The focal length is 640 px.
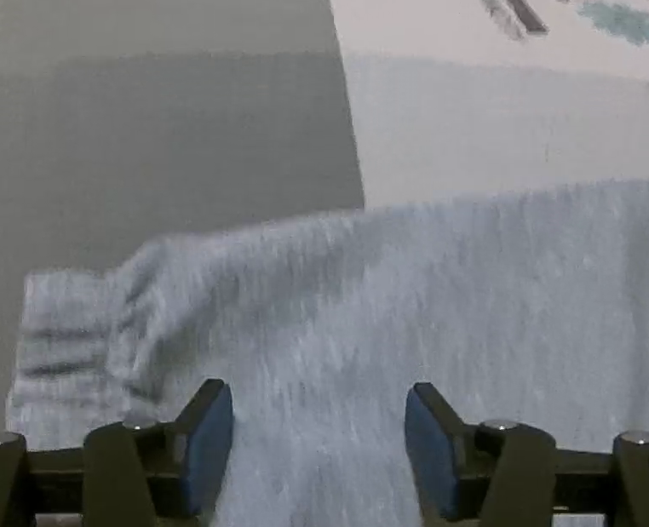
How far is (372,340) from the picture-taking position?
0.595 feet

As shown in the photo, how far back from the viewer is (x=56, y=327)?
6.04 inches

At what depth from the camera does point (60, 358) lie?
0.151 meters

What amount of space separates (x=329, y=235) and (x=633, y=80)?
22.7 centimetres

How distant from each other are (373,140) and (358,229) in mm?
68

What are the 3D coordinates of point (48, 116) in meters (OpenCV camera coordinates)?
(-0.126, -0.067, 0.266)

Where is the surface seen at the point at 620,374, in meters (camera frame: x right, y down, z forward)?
(0.090, 0.034, 0.177)

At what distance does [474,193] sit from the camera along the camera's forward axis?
0.238m

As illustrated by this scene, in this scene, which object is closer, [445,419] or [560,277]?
[445,419]

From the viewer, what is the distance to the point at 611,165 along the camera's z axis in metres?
0.258

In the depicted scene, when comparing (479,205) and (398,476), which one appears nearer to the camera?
(398,476)

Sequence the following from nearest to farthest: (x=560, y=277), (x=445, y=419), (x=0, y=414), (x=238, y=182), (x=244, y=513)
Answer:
(x=445, y=419), (x=244, y=513), (x=0, y=414), (x=560, y=277), (x=238, y=182)

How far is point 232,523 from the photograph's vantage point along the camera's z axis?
141 mm

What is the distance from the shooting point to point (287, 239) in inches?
7.70

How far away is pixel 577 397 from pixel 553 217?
72 millimetres

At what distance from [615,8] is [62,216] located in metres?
0.381

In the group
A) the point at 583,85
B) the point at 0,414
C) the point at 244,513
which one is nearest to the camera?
the point at 244,513

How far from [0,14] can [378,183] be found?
27.9 centimetres

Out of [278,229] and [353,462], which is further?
[278,229]

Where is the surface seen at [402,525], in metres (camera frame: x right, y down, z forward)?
(0.019, 0.063, 0.144)

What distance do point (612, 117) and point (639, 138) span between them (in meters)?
0.018

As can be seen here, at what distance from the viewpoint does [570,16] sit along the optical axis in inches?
14.59

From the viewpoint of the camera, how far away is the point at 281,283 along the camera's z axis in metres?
0.188
